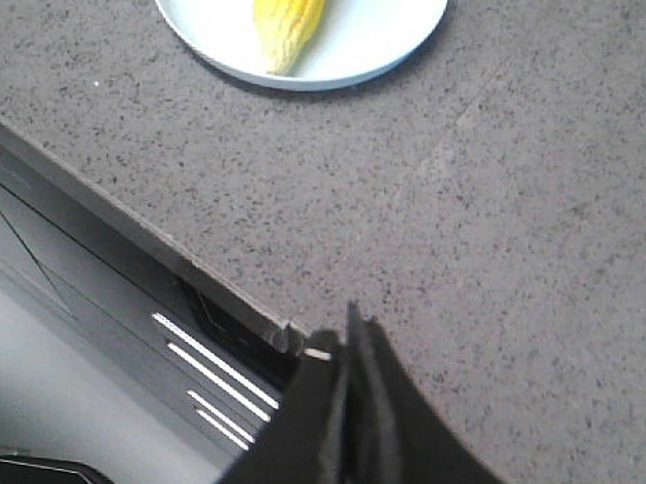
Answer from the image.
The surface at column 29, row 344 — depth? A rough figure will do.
Roughly 120 centimeters.
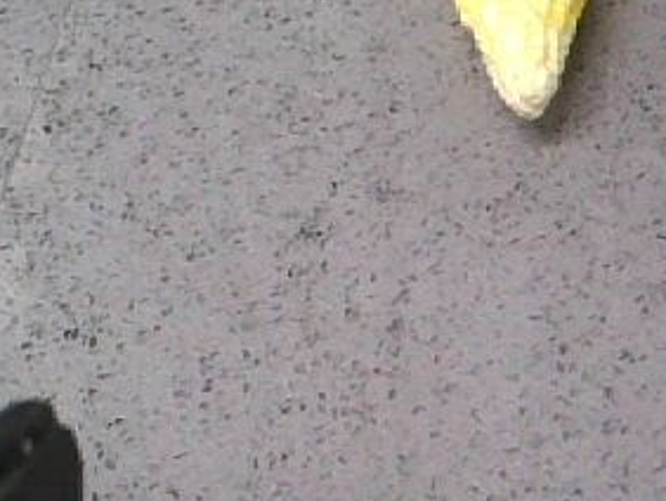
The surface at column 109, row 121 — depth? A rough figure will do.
Roughly 33 centimeters.
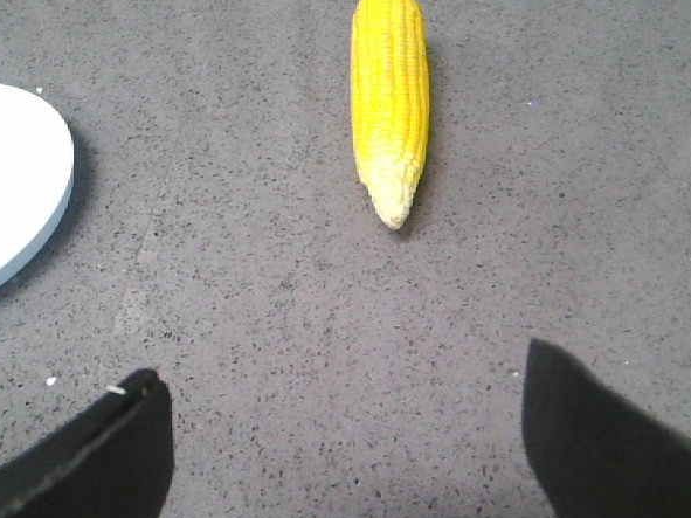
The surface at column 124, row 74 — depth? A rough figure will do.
Roughly 41 centimeters.
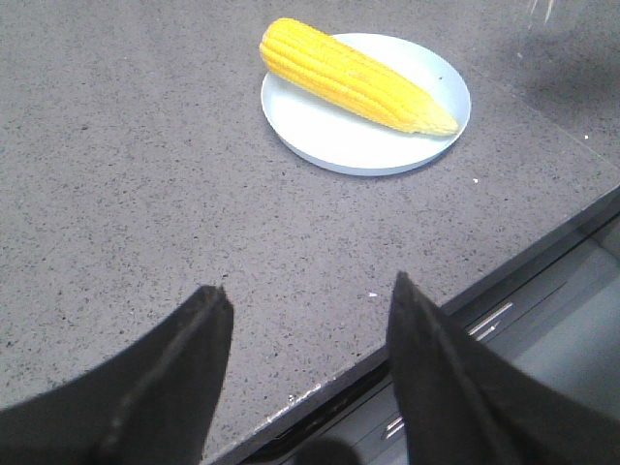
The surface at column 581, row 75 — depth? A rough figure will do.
Roughly 47 centimeters.
